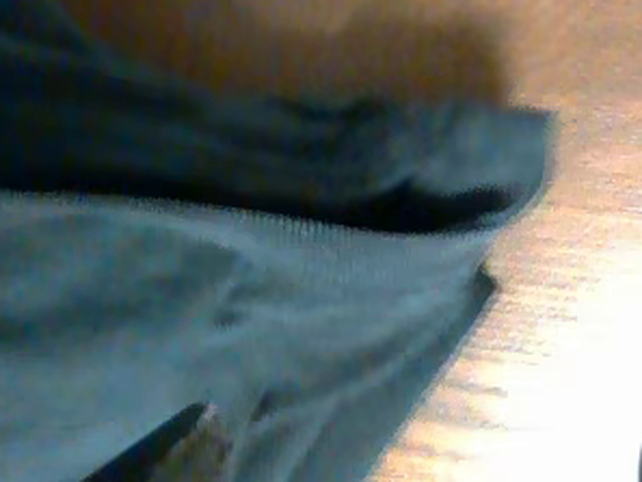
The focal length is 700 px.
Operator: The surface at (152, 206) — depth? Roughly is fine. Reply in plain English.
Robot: The surface at (152, 206) lies at roughly 177mm from the camera.
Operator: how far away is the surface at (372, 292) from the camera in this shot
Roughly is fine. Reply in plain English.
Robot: Measured from the camera, the surface at (372, 292) is 174mm away.
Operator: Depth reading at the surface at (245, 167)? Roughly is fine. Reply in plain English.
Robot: The surface at (245, 167) is at a depth of 174mm.
